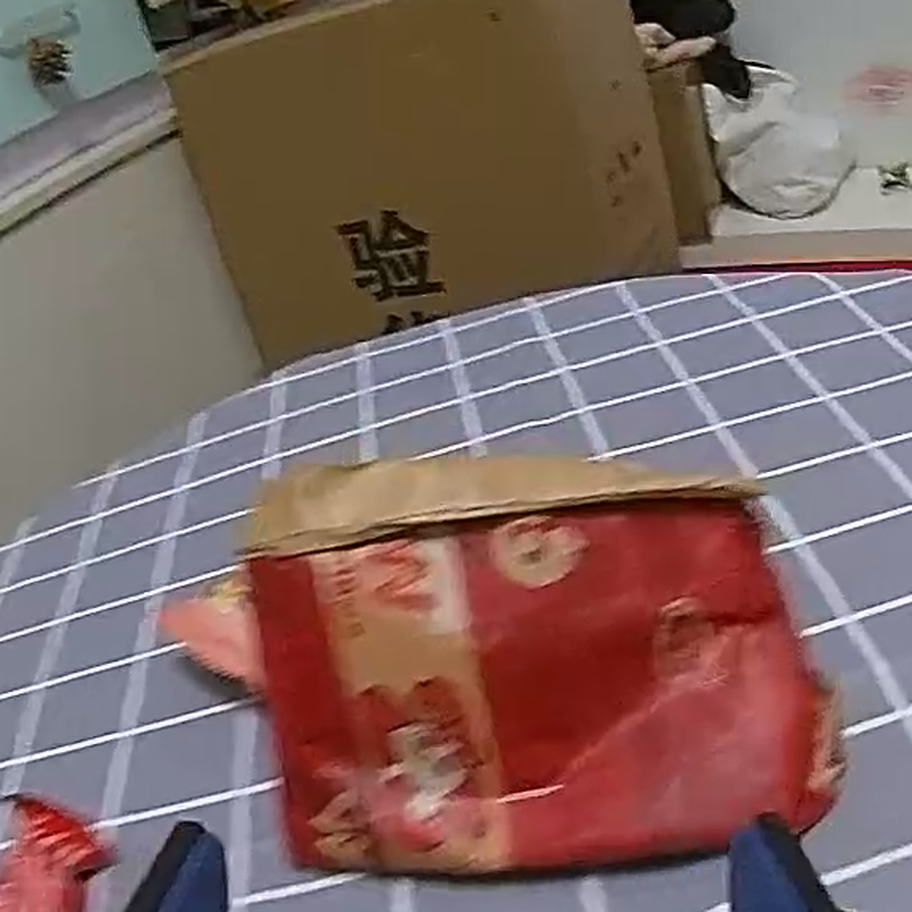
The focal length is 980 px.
open gripper how much for the red wrapper located at (513, 662)? Give it in millimeters. Just the number. 109
Which is the far one, the red wrapper located at (513, 662) or the cardboard box located at (680, 84)? cardboard box
